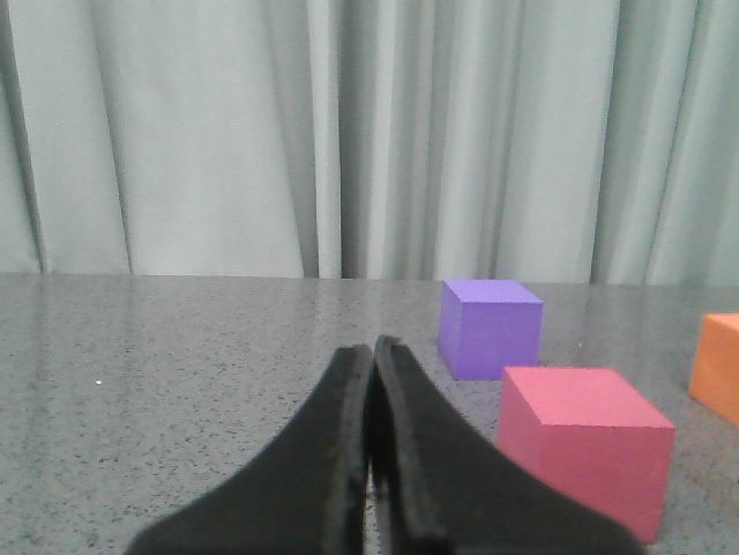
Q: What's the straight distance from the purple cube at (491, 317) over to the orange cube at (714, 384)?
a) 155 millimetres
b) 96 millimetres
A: a) 155 millimetres
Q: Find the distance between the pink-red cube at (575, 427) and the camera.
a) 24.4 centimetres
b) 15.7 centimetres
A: a) 24.4 centimetres
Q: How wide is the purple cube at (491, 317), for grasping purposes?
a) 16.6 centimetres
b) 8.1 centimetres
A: b) 8.1 centimetres
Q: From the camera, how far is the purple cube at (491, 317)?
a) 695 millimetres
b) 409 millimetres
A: b) 409 millimetres
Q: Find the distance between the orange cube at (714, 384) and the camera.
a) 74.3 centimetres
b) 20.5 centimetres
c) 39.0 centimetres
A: c) 39.0 centimetres
